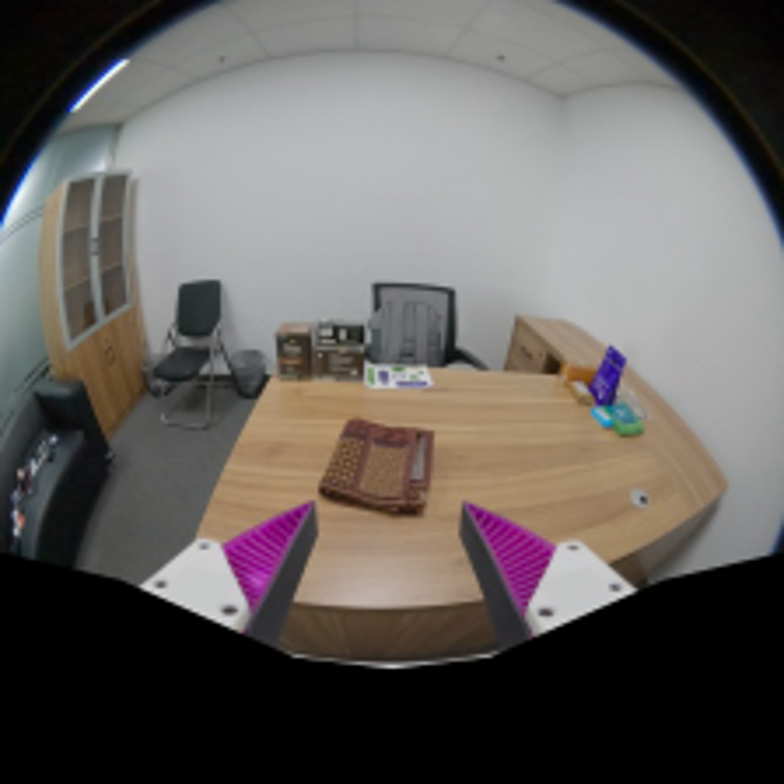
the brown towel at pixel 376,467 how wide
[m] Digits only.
0.176
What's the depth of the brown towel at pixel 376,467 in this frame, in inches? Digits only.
21.9
